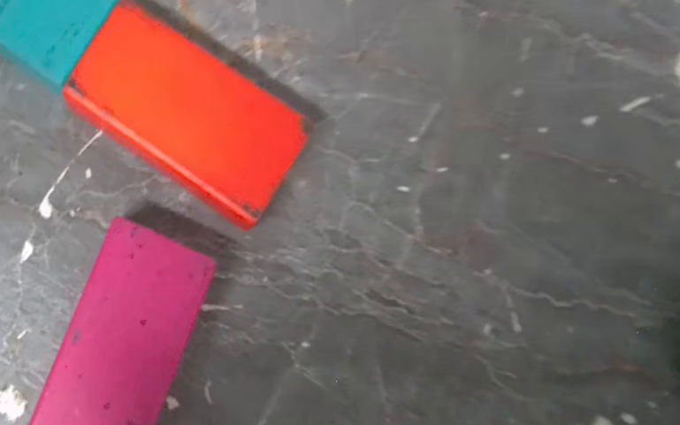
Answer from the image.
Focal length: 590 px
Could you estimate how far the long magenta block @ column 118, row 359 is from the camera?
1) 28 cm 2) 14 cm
2)

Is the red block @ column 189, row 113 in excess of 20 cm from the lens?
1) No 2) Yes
1)

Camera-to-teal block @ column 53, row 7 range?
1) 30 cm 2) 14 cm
2)

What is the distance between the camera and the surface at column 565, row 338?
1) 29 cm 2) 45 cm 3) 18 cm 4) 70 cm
3)

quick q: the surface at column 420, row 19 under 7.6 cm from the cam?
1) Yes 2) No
2)

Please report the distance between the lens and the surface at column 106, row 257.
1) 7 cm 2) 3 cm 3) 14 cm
3)

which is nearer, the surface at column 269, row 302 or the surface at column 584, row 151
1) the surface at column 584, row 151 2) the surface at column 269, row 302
2)

